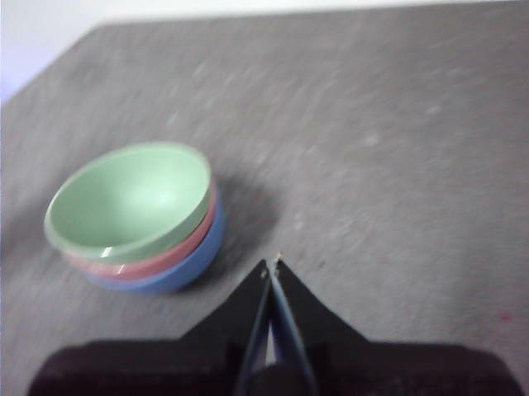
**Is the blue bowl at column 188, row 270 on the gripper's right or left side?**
left

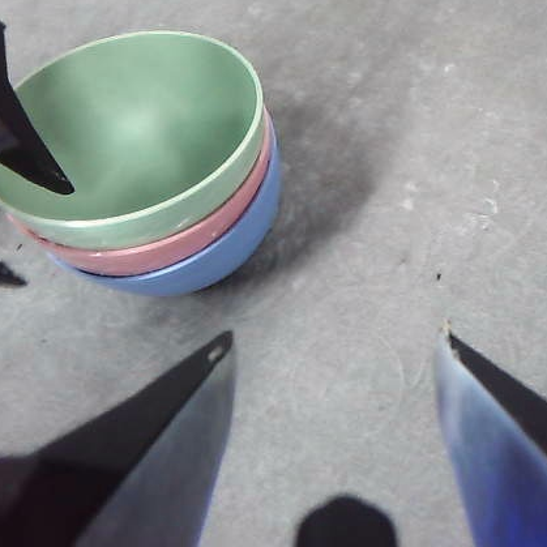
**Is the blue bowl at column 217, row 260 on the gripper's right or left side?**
left

